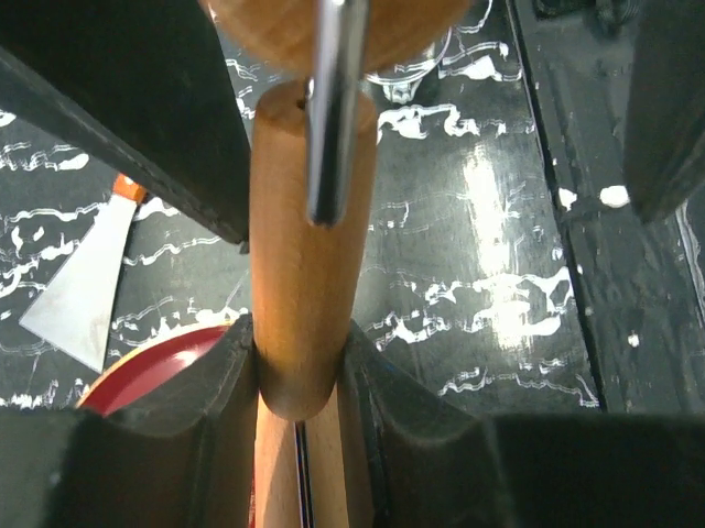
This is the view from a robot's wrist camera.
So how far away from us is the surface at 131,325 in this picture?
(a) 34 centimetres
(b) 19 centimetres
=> a
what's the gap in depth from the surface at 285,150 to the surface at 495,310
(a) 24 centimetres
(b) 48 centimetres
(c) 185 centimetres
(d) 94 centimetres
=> a
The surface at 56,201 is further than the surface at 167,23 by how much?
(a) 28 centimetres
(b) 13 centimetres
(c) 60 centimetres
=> a
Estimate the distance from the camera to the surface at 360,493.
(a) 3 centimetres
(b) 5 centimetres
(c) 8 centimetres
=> c
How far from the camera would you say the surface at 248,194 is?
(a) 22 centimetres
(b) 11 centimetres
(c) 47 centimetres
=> b
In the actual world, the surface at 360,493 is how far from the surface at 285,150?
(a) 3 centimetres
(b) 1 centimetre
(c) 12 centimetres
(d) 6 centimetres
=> d
